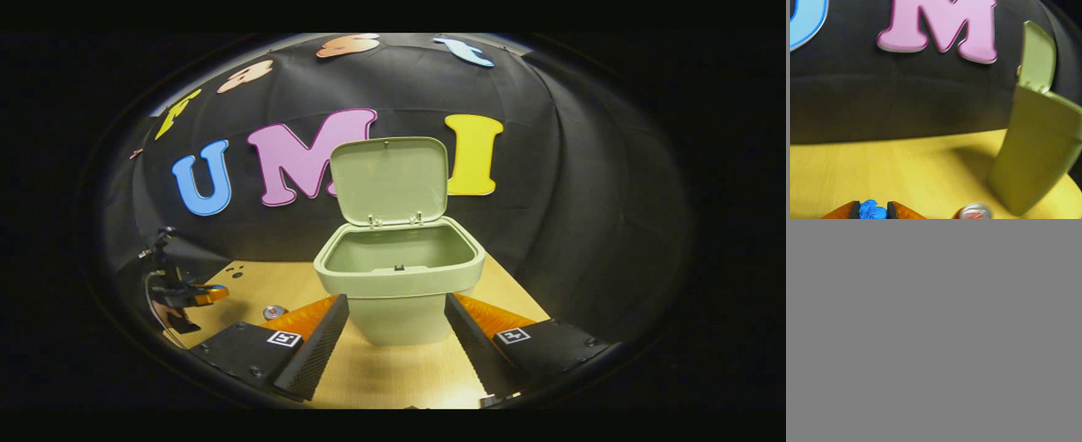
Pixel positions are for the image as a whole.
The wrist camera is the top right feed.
The picture puts the bench at pixel (855,172) at a depth of 32 cm.
Along the camera's viewing axis, the spot at (898,192) is 30 cm out.
In camera coordinates, the spot at (848,57) has a depth of 30 cm.
A string stretched from the bench at pixel (855,172) to the spot at (898,192) would measure 13 cm.
Seen from the camera, the spot at (884,22) lies at a depth of 30 cm.
Between the spot at (862,211) and the spot at (810,63), the one more in the foreground is the spot at (862,211).
